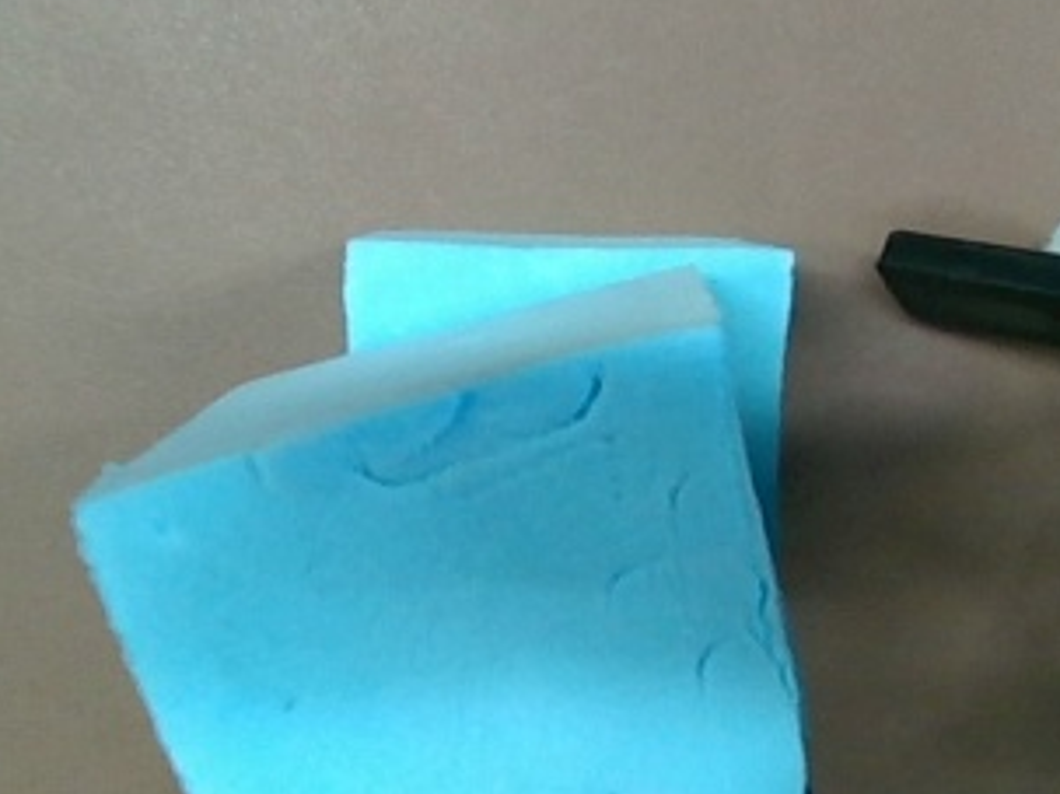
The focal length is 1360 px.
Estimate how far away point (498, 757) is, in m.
0.126
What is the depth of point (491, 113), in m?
0.234
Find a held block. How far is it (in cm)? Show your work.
Location: (463, 680)
Edges: (174, 762), (775, 599)
Apparent size = √((775 - 174)² + (762 - 599)²) = 623 px
Physical size ≈ 5.8 cm
Depth = focal length · physical size / apparent size = 1360 · 5.8 / 623 = 12.7 cm
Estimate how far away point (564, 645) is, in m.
0.125
